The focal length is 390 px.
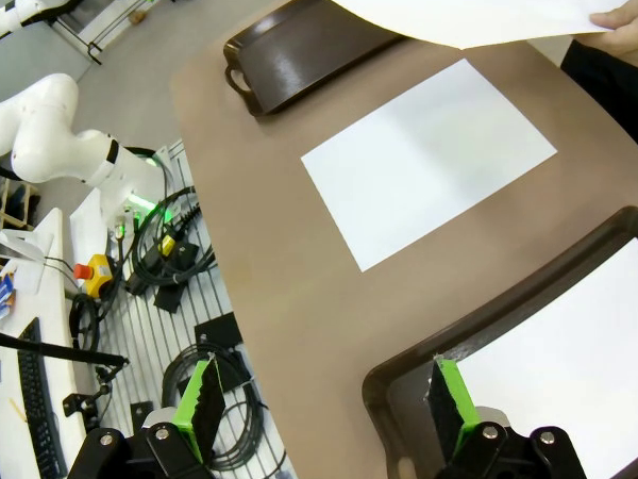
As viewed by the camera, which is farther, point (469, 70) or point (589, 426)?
point (469, 70)

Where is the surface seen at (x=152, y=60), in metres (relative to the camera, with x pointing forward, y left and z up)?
(2.725, 1.372, 1.485)

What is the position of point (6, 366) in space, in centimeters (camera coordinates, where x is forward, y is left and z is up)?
(85.9, 97.6, -38.2)

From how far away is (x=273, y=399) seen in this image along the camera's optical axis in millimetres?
448

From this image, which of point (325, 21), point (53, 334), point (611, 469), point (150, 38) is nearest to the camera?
point (611, 469)

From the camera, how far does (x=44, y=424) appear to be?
2.284 feet

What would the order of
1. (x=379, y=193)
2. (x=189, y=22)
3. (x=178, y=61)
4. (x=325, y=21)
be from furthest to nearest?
(x=189, y=22), (x=178, y=61), (x=325, y=21), (x=379, y=193)

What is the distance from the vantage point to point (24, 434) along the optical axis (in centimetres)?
72.9

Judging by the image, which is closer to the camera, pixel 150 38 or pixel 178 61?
pixel 178 61

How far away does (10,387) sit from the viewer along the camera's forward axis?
2.695ft

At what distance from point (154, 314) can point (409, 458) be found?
24.17 inches

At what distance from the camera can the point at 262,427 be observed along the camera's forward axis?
58.8cm

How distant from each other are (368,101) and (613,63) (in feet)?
1.493

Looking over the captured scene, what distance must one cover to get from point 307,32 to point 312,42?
37 millimetres

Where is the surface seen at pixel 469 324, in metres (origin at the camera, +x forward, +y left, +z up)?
(0.378, -0.159, -0.089)

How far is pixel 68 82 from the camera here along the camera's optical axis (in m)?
0.619

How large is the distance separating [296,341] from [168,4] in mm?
3957

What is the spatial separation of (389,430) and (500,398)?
123mm

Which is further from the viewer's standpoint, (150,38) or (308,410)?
(150,38)

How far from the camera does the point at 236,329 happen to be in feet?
2.180

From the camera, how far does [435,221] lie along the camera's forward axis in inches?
17.78

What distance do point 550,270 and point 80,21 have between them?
452.4cm

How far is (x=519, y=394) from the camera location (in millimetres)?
339
